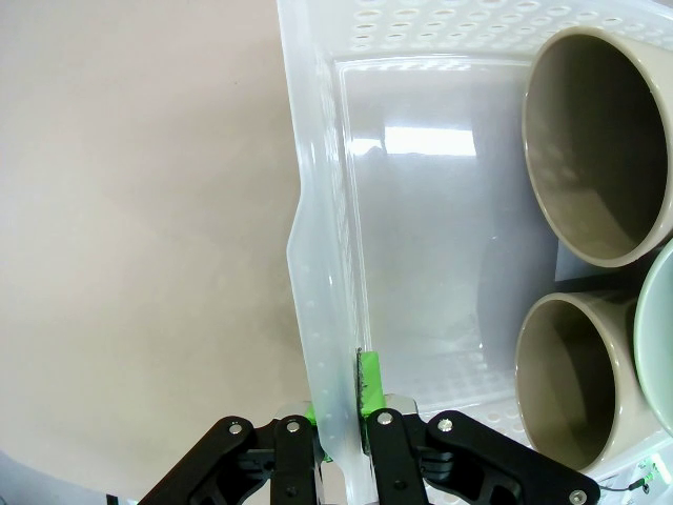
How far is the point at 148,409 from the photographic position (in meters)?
0.23

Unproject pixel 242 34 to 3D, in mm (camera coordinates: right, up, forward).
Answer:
(-45, 107, 157)

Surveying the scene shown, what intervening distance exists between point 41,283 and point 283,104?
202 mm

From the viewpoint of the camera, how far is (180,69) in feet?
0.53

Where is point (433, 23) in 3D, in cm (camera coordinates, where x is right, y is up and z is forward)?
(3.8, 9.1, 12.6)

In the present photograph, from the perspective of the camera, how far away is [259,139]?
17.4cm

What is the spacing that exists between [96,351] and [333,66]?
23.1cm

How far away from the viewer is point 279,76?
0.537ft

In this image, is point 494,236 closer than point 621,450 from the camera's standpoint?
No

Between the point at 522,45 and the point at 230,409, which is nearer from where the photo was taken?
the point at 522,45

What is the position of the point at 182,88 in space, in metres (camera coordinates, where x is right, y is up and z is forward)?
(-0.076, 0.083, 0.166)

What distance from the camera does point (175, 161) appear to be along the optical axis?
178 mm

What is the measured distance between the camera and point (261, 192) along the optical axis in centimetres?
18.2

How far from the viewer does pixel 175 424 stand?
0.770 feet

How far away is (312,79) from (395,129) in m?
0.09

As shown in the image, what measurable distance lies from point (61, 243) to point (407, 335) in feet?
0.71

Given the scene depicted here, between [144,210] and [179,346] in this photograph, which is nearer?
[144,210]

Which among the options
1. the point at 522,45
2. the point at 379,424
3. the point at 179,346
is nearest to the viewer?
the point at 379,424

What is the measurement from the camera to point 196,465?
0.266 feet

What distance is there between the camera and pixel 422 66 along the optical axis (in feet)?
0.52

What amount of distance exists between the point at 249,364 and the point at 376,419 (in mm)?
131

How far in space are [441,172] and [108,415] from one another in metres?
0.29

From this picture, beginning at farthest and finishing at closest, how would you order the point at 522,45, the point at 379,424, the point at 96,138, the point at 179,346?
the point at 179,346, the point at 96,138, the point at 522,45, the point at 379,424
